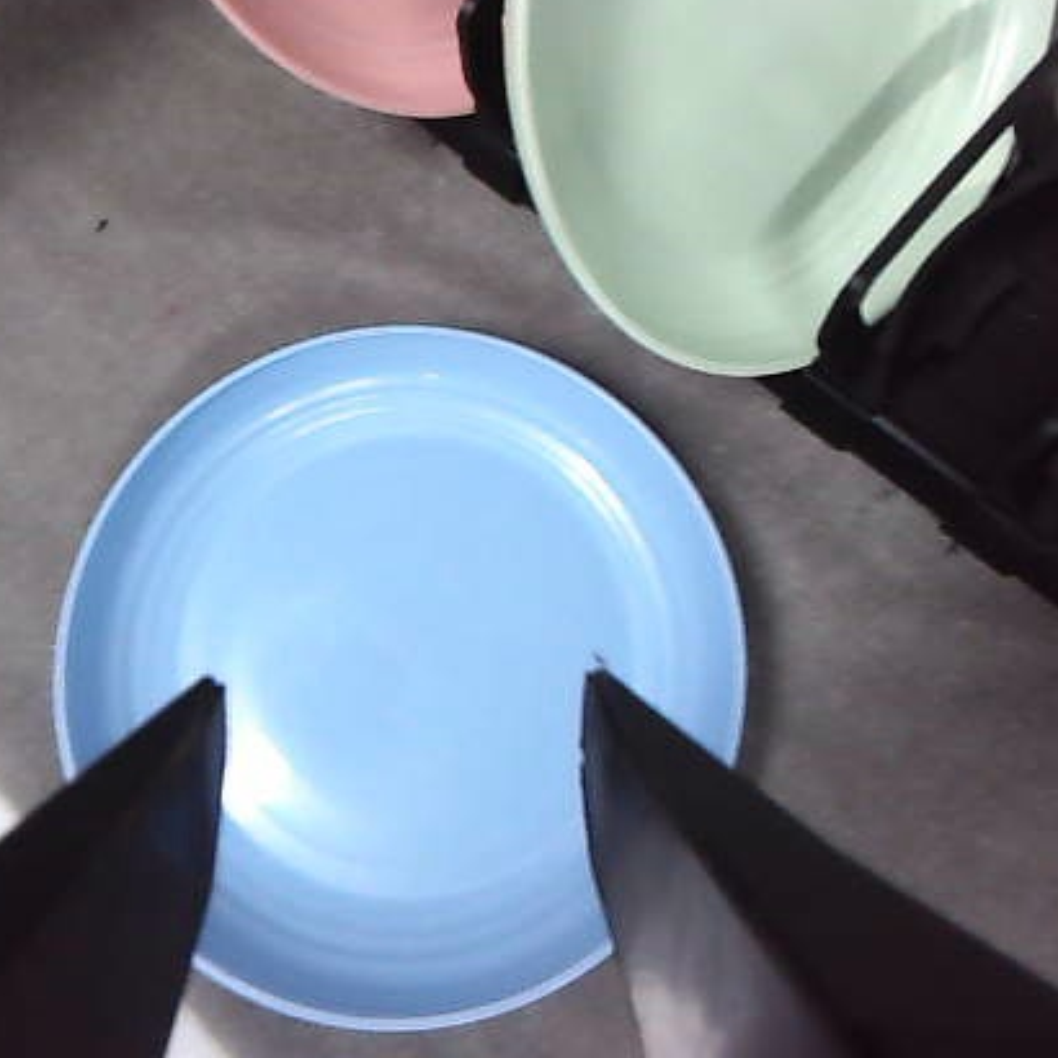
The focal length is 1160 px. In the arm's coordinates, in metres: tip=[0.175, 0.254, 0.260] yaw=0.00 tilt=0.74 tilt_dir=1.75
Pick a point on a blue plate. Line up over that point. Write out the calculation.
Blue plate: at (396, 530)
Where the gripper would land: (525, 815)
Gap right in the image: about -0.037 m
Gap up in the image: about 0.084 m
Image right, in the arm's axes = (cos(yaw), sin(yaw)) = (cos(0.00), sin(0.00)) = (1.000, 0.000)
Image up, in the arm's axes = (-sin(yaw), cos(yaw)) = (0.000, 1.000)
Move = gap right * image right + gap up * image up = -0.037 * (1.000, 0.000) + 0.084 * (0.000, 1.000) = (-0.037, 0.084) m
Target = tip + move = (0.175, 0.254) + (-0.037, 0.084) = (0.138, 0.338) m
Distance to move = sqrt((-0.037)^2 + 0.084^2) = 0.092 m
Lined up before the move (within 0.02 m)? 0.092 >= 0.02, so no
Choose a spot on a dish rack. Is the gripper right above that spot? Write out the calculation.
Dish rack: at (1023, 393)
Where the gripper would land: (525, 815)
Gap right in the image: about 0.155 m
Gap up in the image: about 0.123 m
Image right, in the arm's axes = (cos(yaw), sin(yaw)) = (cos(0.00), sin(0.00)) = (1.000, 0.000)
Image up, in the arm's axes = (-sin(yaw), cos(yaw)) = (0.000, 1.000)
Move = gap right * image right + gap up * image up = 0.155 * (1.000, 0.000) + 0.123 * (0.000, 1.000) = (0.155, 0.123) m
Target = tip + move = (0.175, 0.254) + (0.155, 0.123) = (0.330, 0.377) m
Distance to move = sqrt(0.155^2 + 0.123^2) = 0.198 m
Lined up (within 0.02 m)? 0.198 >= 0.02, so no
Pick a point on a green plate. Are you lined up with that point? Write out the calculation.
Green plate: at (770, 14)
Where the gripper would land: (525, 815)
Gap right in the image: about 0.080 m
Gap up in the image: about 0.214 m
Image right, in the arm's axes = (cos(yaw), sin(yaw)) = (cos(0.00), sin(0.00)) = (1.000, 0.000)
Image up, in the arm's axes = (-sin(yaw), cos(yaw)) = (0.000, 1.000)
Move = gap right * image right + gap up * image up = 0.080 * (1.000, 0.000) + 0.214 * (0.000, 1.000) = (0.080, 0.214) m
Target = tip + move = (0.175, 0.254) + (0.080, 0.214) = (0.255, 0.468) m
Distance to move = sqrt(0.080^2 + 0.214^2) = 0.228 m
Lined up (within 0.02 m)? 0.228 >= 0.02, so no
